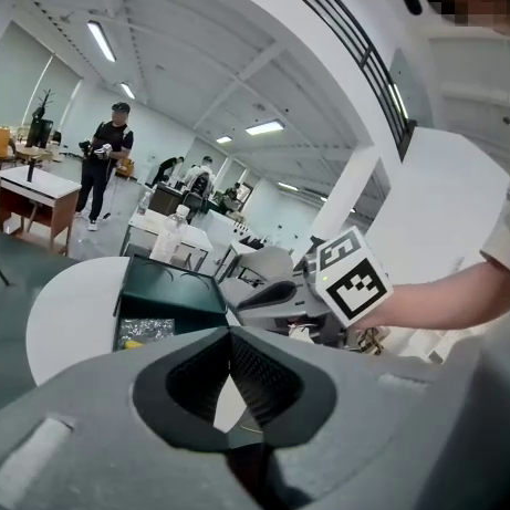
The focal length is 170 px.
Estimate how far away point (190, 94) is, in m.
2.99
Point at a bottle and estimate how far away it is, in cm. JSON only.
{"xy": [169, 239], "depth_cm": 41.6}
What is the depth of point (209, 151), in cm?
516.7
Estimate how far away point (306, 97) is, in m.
1.66
